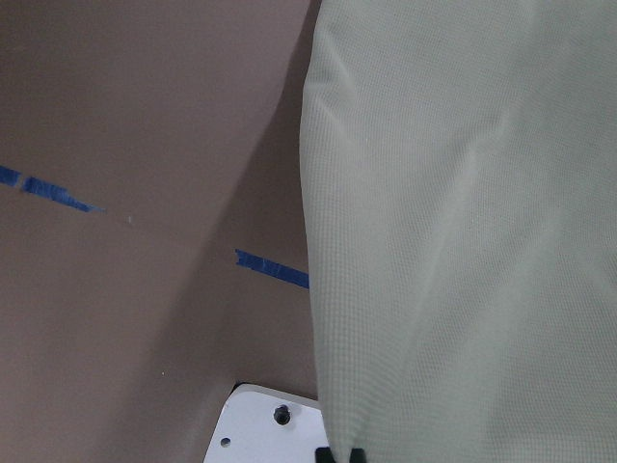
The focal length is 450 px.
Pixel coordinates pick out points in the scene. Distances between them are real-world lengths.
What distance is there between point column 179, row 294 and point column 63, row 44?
6.8 inches.

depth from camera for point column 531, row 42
12.7 inches.

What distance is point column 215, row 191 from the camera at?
11.8 inches.

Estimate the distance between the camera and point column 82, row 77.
11.1 inches.

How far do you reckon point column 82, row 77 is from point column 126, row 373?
7.6 inches.

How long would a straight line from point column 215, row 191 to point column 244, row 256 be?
1.9 inches.

